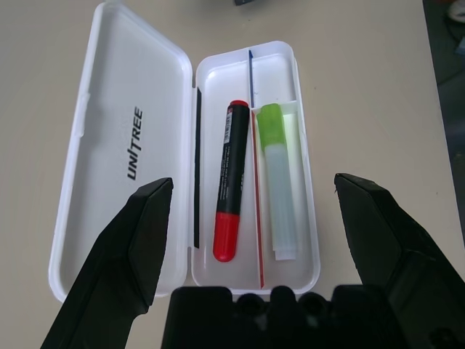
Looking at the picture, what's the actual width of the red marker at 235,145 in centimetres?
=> 1.6 centimetres
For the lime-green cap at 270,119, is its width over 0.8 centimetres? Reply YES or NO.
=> YES
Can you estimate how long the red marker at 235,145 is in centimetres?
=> 12.5 centimetres
